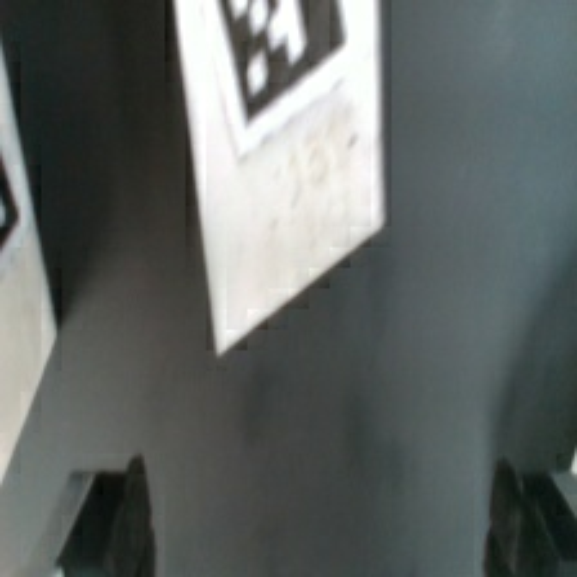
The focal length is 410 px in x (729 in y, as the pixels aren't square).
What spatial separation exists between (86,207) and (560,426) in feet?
0.473

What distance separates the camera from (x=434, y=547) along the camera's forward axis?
132 mm

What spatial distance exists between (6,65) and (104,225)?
0.101ft

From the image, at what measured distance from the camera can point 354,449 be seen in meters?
0.124

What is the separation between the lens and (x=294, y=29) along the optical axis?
0.067 meters

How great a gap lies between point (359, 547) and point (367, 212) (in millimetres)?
79

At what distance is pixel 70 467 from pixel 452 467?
4.52 inches

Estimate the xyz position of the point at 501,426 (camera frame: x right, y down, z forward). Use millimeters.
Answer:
(64, 25, 126)

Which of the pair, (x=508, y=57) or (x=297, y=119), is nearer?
(x=297, y=119)

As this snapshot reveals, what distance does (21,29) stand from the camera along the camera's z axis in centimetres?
9.9

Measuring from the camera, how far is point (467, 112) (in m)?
0.110

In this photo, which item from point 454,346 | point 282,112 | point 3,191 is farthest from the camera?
point 454,346

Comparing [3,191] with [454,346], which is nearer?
[3,191]

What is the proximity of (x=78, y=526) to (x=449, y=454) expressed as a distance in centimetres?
10.3

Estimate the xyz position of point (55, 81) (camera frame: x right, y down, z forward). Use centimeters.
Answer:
(-5.9, -2.8, 10.1)

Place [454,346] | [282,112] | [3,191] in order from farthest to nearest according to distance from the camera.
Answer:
[454,346] > [3,191] > [282,112]

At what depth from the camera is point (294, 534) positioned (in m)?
0.128

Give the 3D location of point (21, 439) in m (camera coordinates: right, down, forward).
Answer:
(-0.077, 0.025, 0.117)

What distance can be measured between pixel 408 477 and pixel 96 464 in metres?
0.094

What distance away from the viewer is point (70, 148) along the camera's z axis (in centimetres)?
10.4

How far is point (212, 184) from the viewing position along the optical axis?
0.235 feet

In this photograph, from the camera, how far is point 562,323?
0.401 feet

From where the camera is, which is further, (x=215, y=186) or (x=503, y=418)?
(x=503, y=418)
